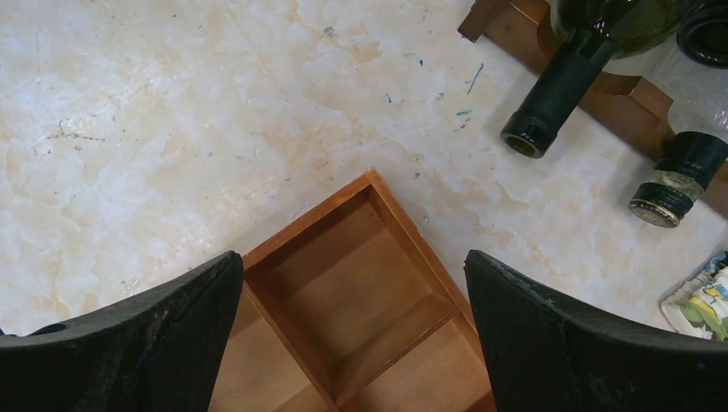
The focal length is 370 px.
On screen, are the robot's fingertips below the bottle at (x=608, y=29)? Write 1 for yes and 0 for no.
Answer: 1
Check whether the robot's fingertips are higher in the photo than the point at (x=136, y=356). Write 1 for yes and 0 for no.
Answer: 1
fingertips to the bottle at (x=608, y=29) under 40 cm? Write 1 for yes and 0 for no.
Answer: 1
